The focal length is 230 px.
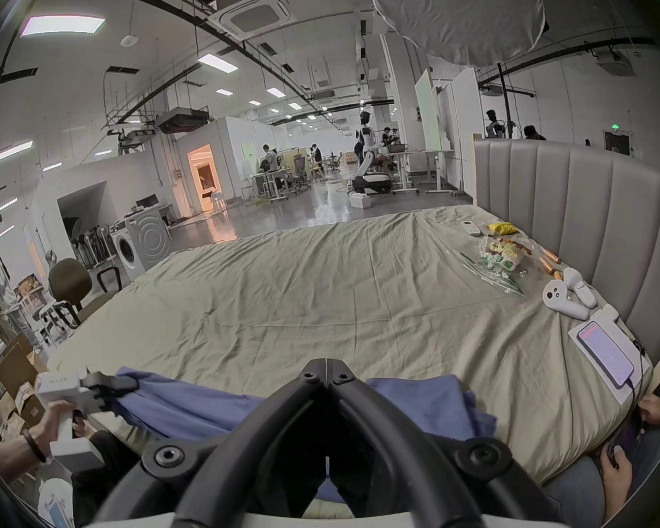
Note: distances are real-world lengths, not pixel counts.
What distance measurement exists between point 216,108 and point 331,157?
14.807 feet

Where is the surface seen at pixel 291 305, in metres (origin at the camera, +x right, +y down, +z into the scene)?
(-0.100, 0.109, 0.582)

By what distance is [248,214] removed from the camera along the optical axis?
5.00 m

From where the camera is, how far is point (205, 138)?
6.12 m

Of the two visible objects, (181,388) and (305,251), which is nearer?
(181,388)

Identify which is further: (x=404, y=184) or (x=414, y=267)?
(x=404, y=184)

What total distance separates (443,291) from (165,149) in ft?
28.71

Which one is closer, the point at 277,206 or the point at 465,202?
the point at 465,202

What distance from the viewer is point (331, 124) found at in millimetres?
6663

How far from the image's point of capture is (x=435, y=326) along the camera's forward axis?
423 mm

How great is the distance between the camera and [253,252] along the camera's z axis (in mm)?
1004

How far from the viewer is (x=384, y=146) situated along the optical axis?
3.69 metres

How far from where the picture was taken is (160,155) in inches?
224.98

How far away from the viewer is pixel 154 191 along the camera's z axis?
19.632 feet

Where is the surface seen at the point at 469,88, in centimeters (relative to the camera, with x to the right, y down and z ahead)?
(165.9, -206.9, 184.0)

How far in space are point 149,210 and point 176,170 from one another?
223.97 inches

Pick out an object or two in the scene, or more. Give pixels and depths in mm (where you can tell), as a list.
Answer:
- shirt (190, 406): 302 mm
- phone (604, 353)
- grey padded headboard (566, 213)

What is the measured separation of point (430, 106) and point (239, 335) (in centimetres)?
440.0
